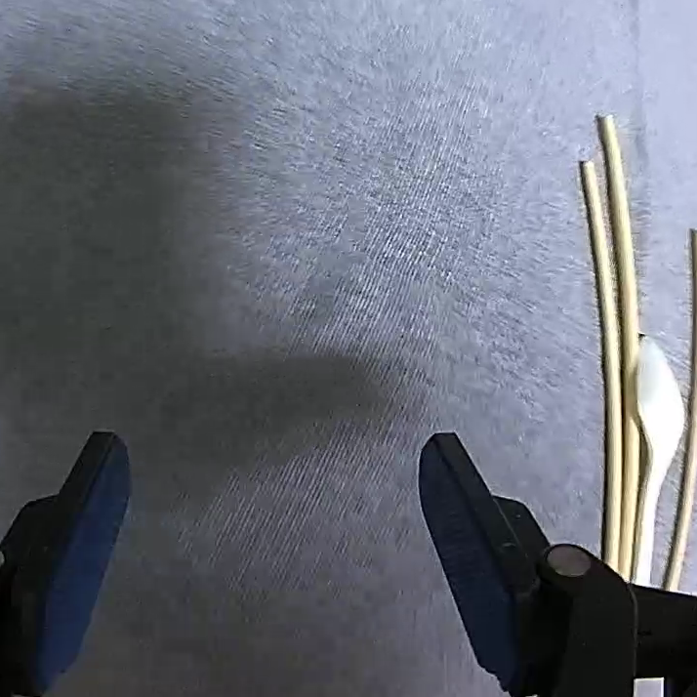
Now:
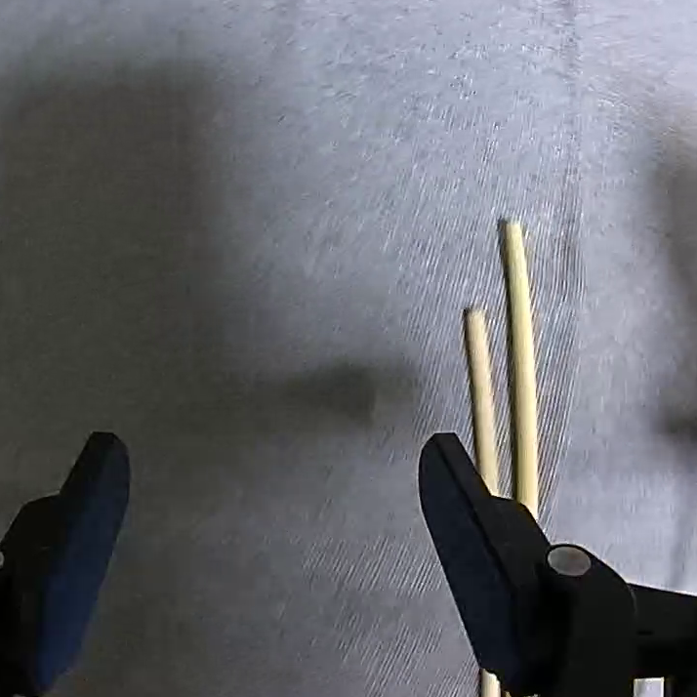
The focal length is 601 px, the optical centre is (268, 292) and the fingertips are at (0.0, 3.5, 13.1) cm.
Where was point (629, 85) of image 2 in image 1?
[664, 122]
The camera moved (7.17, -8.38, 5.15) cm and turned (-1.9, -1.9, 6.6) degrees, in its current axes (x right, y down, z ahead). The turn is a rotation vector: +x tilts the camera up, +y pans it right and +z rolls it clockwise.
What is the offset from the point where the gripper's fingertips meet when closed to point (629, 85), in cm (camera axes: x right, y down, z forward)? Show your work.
Same point in image 1: (664, 122)
Lens distortion: too large to triangulate
Estimated depth ≈ 20.3 cm
Right of the camera ≈ 14.7 cm
Down from the camera ≈ -8.5 cm
Offset = (right, down, depth) − fingertips = (14.7, -8.5, 20.3) − (0.0, 3.5, 13.1) = (14.7, -12.0, 7.2) cm
Between the fingers? no
